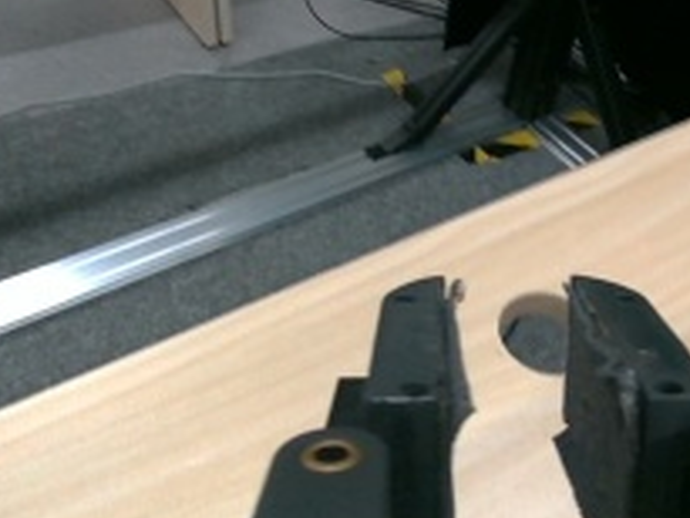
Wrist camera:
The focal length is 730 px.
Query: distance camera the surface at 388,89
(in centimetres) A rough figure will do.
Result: 154 centimetres
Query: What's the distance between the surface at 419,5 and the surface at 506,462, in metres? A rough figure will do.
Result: 1.63 metres
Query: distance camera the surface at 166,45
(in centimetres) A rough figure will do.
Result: 160 centimetres
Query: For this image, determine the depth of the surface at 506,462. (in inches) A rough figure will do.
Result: 12 inches
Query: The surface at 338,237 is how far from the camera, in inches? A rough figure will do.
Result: 49 inches
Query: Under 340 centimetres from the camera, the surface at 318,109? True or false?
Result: True
